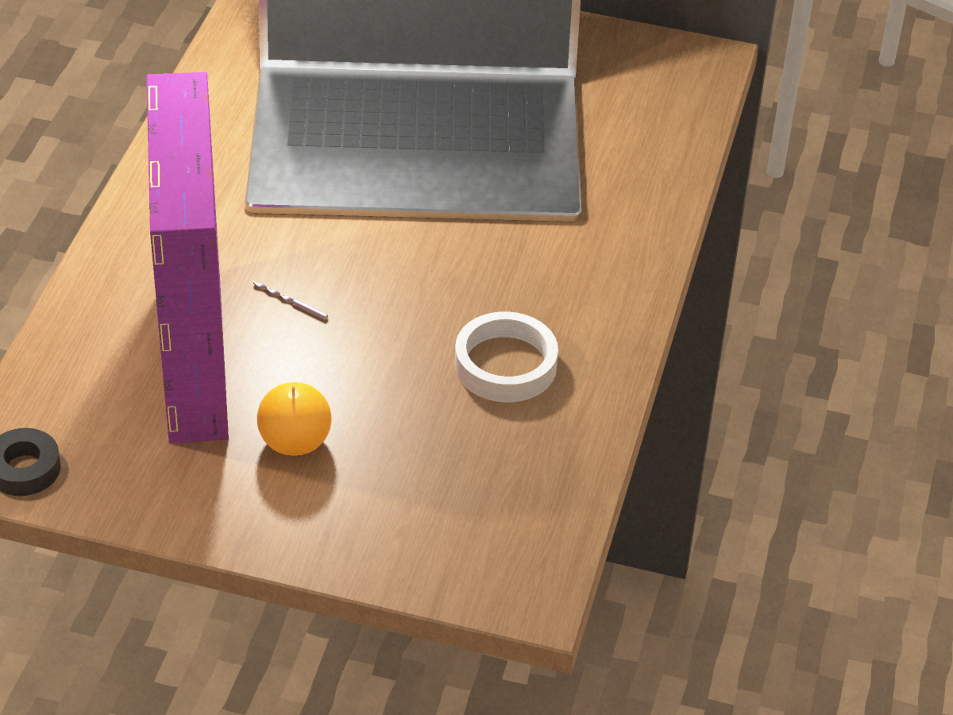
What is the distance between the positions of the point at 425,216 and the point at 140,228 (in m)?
0.284

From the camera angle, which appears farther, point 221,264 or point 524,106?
point 524,106

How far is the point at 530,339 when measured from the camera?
217.1 cm

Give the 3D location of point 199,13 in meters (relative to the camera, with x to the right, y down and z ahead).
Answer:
(-0.488, -0.606, 4.037)

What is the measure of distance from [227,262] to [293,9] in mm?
321

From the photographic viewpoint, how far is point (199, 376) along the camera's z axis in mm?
2013

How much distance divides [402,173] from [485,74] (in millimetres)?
186

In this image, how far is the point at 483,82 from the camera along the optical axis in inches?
95.83

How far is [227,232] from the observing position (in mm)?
2271

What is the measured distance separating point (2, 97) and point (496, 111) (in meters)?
1.681

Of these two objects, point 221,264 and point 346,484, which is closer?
point 346,484

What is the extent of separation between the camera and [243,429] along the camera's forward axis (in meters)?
2.084

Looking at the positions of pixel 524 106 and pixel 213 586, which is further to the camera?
pixel 524 106

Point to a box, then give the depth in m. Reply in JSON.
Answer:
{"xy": [186, 256], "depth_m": 1.910}

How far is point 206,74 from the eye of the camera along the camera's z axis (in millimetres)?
2034

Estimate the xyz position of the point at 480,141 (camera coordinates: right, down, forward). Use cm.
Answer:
(0.5, -22.3, 236.3)

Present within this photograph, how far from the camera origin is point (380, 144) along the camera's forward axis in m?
2.354

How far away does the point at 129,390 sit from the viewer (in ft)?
6.936
